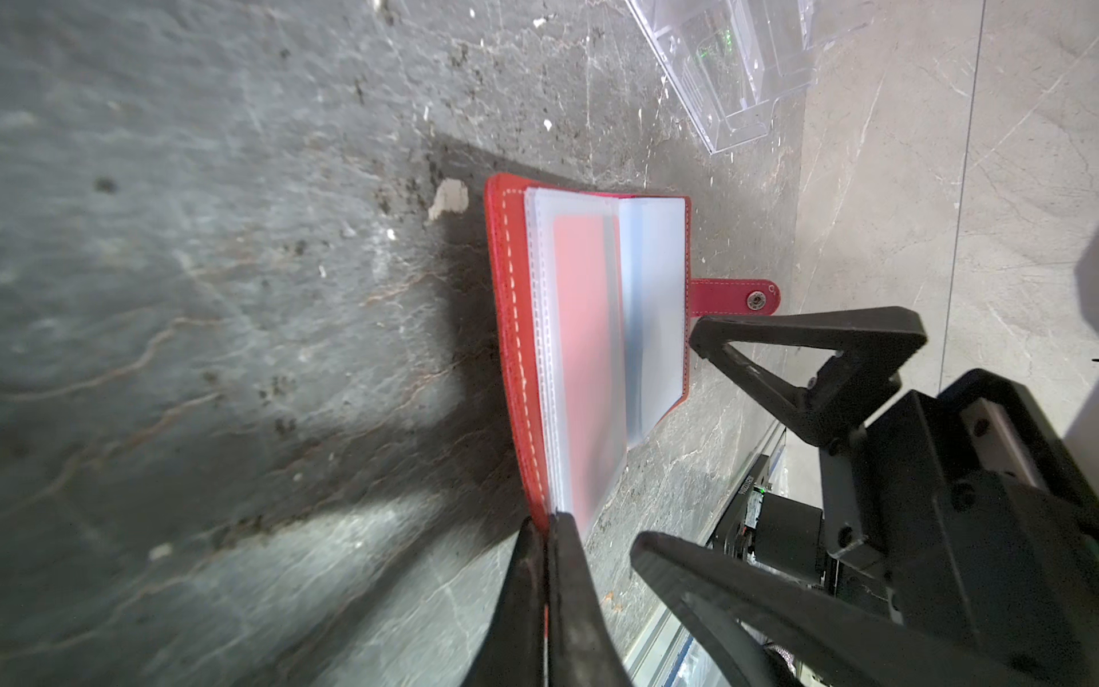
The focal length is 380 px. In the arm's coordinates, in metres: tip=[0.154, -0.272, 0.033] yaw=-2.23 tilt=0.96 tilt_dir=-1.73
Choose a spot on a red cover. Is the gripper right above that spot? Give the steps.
Red cover: at (509, 270)
Spot straight below the gripper: (482, 517)
Error right in the picture ≈ -0.014 m (measured in the arm's xy plane; from this camera angle, the point appears right of the landing spot)
Error up in the picture ≈ 0.062 m
Picture right, in the arm's axes = (cos(yaw), sin(yaw)) = (cos(-2.23), sin(-2.23)) = (-0.612, -0.790)
Picture up, in the arm's axes = (-sin(yaw), cos(yaw)) = (0.790, -0.612)
Move = error right × picture right + error up × picture up = -0.014 × (-0.612, -0.790) + 0.062 × (0.790, -0.612) = (0.058, -0.027) m
Target = tip + move = (0.154, -0.272) + (0.058, -0.027) = (0.212, -0.299) m
Length of the move = √(0.058² + (-0.027)²) = 0.064 m
Lined up (within 0.02 m)? 0.064 ≥ 0.02, so no
